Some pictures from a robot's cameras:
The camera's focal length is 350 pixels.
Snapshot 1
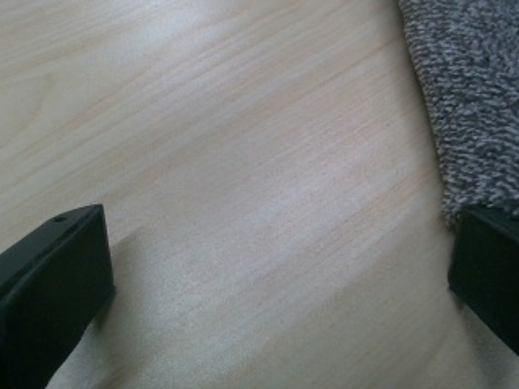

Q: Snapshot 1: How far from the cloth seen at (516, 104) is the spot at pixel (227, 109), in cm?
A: About 8.5 cm.
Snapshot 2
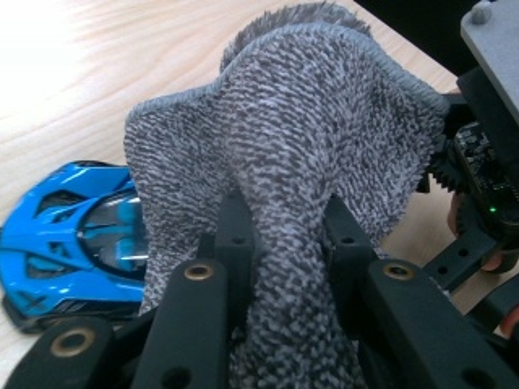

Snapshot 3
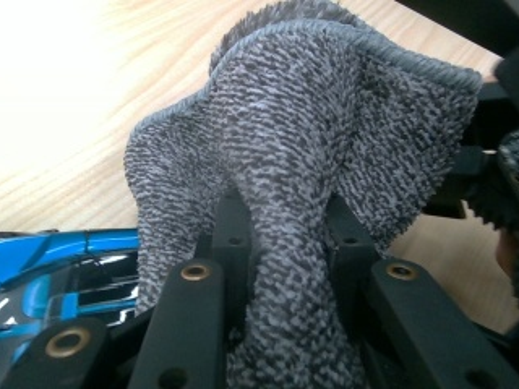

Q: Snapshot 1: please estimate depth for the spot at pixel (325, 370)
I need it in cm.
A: About 9.2 cm.
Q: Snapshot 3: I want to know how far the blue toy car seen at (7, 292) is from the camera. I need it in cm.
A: About 10.5 cm.
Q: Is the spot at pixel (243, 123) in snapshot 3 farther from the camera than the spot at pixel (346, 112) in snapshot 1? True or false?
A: False.
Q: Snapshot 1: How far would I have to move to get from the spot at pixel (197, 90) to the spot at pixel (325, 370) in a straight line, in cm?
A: About 10.1 cm.
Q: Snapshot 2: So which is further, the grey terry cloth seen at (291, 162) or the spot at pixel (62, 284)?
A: The spot at pixel (62, 284).
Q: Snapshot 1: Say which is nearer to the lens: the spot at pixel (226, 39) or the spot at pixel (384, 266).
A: The spot at pixel (384, 266).
